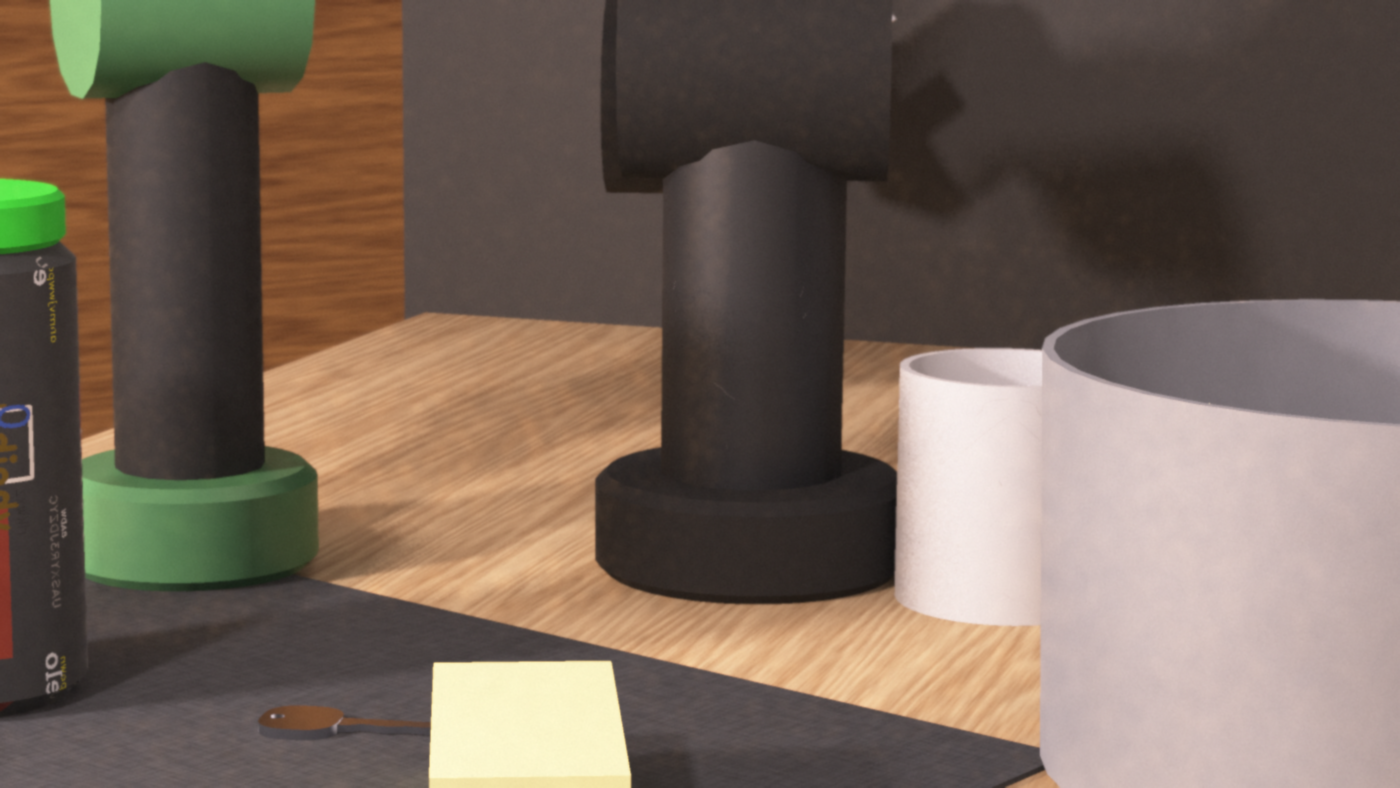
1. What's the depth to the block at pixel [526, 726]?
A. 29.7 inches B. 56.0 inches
A
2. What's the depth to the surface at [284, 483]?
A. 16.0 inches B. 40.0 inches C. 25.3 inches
B
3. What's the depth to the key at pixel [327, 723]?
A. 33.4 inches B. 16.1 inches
A
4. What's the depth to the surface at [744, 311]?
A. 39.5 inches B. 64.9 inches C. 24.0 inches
A
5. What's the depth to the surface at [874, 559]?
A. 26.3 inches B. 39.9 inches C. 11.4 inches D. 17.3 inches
B
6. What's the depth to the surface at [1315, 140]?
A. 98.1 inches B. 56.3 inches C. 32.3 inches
B
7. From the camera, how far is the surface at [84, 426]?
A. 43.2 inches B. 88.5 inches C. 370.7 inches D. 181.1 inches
D
